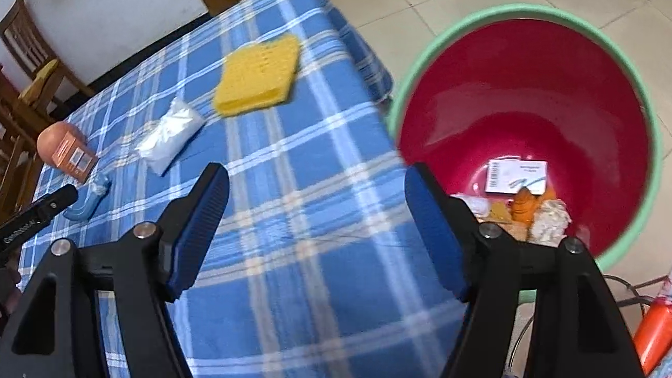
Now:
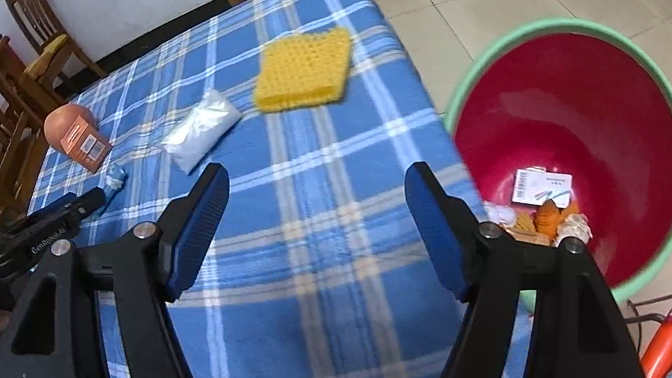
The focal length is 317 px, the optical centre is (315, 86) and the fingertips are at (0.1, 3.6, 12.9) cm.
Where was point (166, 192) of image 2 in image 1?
[143, 194]
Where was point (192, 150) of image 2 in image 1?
[162, 154]
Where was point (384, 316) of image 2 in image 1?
[321, 295]
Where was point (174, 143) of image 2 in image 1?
[146, 148]
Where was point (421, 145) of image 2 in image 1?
[357, 136]
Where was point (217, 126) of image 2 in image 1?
[182, 131]
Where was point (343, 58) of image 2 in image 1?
[290, 62]
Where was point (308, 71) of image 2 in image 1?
[260, 77]
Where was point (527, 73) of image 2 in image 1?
[482, 62]
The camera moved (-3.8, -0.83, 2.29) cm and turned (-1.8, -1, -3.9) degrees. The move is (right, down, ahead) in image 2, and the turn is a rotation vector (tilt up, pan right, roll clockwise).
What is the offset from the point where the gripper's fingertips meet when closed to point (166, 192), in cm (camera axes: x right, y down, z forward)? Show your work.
Match in image 1: (143, 194)
Lens distortion: too large to triangulate
Estimated depth ≈ 24.2 cm
Right of the camera ≈ -12.9 cm
Down from the camera ≈ 9.2 cm
From the fingertips = (right, down, depth) - fingertips = (-12.9, 9.2, 24.2) - (0.1, 3.6, 12.9) = (-13.0, 5.6, 11.3) cm
Between the fingers? no
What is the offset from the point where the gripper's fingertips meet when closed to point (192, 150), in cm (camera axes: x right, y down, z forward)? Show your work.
Match in image 1: (162, 154)
Lens distortion: too large to triangulate
Estimated depth ≈ 24.1 cm
Right of the camera ≈ -10.0 cm
Down from the camera ≈ 5.2 cm
From the fingertips = (right, down, depth) - fingertips = (-10.0, 5.2, 24.1) - (0.1, 3.6, 12.9) = (-10.1, 1.6, 11.2) cm
Between the fingers? no
